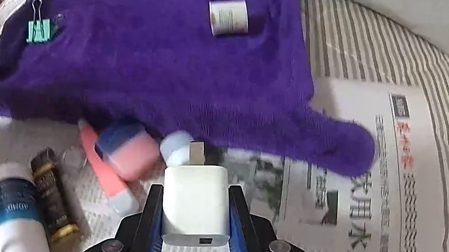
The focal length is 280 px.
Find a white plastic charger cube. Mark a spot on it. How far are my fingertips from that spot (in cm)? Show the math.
Where the fingertips would meet: at (198, 200), depth ~ 12.9 cm
White plastic charger cube: at (196, 191), depth ~ 10.6 cm
Ahead = object depth - fingertip depth = 10.6 - 12.9 = -2.3 cm
Right of the fingertips ~ -0.1 cm
Down from the fingertips ~ -1.0 cm
Total distance = sqrt(ahead**2 + right**2 + down**2) = sqrt((-2.3)**2 + (-0.1)**2 + (-1.0)**2) = 2.5 cm
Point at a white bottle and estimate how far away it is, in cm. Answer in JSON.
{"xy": [19, 224], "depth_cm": 14.2}
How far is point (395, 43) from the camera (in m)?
0.216
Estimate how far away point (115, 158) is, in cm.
17.0
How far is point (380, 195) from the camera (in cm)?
14.5
